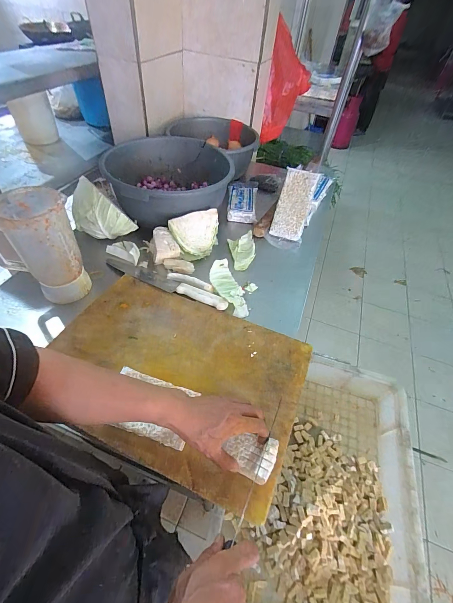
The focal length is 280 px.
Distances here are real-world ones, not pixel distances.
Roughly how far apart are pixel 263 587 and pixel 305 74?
1.696 m

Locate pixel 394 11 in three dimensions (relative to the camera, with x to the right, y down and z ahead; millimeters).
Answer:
(598, -1036, 1004)

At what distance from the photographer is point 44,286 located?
613 mm

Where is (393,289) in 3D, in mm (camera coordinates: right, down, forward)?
(1143, -83, 1928)

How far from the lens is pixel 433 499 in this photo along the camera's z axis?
1134 millimetres

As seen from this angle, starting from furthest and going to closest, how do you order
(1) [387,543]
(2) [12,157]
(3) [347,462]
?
1. (2) [12,157]
2. (3) [347,462]
3. (1) [387,543]

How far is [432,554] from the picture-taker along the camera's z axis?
101.8 centimetres

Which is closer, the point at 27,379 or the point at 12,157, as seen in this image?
the point at 27,379

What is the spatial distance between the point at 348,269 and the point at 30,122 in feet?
6.529

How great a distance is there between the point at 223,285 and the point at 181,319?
5.94 inches

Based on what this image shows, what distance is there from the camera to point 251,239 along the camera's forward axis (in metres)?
0.809

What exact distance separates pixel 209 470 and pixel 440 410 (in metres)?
1.464

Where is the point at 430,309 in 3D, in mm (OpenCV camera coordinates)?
(1302, 51, 1797)

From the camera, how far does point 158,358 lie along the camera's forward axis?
0.547m

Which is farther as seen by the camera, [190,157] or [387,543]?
[190,157]

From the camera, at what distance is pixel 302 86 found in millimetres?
1171

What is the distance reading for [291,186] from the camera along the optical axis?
2.774 feet

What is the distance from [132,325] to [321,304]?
1417mm

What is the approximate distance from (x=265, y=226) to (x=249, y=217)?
65 mm

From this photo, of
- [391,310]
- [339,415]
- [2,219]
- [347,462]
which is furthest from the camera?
[391,310]

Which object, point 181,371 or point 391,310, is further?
point 391,310

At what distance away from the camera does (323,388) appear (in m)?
0.963

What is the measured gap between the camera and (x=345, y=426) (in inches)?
34.84
